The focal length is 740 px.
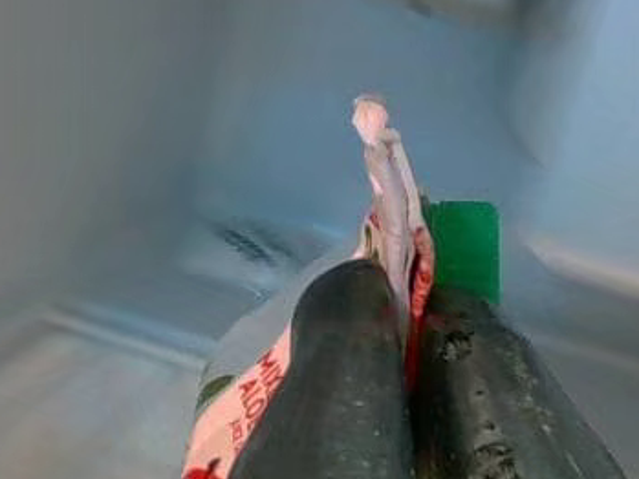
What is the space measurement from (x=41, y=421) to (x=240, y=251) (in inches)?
6.05

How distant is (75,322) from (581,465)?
274 mm

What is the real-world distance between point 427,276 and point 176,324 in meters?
0.244

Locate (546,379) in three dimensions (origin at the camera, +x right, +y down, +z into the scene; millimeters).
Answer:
(21, 13, 69)

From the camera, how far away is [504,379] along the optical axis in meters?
0.067

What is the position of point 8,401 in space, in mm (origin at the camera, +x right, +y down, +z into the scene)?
(-105, 55, 254)

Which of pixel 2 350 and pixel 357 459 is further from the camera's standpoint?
pixel 2 350

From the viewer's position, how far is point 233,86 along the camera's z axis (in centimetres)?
42.0

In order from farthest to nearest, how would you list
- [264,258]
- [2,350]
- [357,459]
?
[264,258] > [2,350] > [357,459]

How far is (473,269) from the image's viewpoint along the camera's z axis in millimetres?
91

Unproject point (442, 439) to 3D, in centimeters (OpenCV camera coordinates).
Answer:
(1.1, 1.8, 6.7)

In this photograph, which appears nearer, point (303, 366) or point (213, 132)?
point (303, 366)

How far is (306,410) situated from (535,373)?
0.022 metres

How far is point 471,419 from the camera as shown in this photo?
0.065 metres

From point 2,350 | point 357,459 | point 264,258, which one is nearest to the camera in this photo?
point 357,459

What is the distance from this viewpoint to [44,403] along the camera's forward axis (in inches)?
10.12

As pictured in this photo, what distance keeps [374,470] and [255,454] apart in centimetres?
1.0

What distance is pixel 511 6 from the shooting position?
1.193 ft

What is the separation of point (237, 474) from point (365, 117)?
0.169 feet

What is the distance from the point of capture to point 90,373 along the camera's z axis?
0.278 metres

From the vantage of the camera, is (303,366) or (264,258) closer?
(303,366)

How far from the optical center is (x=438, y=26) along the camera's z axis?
38.2cm

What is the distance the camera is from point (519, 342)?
73mm
